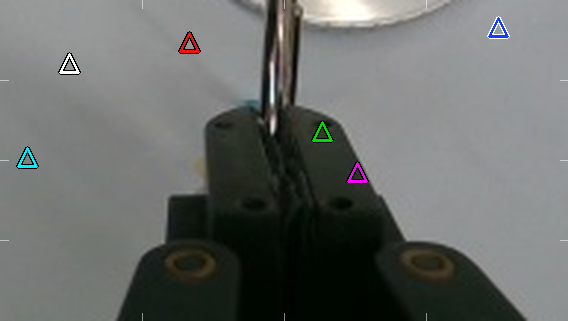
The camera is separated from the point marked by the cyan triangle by 28.1 cm.
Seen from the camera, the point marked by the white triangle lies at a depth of 27.8 cm.
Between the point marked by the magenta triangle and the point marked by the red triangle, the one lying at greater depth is the point marked by the red triangle.
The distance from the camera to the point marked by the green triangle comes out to 11.5 cm.
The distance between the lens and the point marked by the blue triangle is 29.0 cm.
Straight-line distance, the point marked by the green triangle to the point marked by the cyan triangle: 20.7 cm.
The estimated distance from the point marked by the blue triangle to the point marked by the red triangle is 13.6 cm.
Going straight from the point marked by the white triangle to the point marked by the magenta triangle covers 21.9 cm.
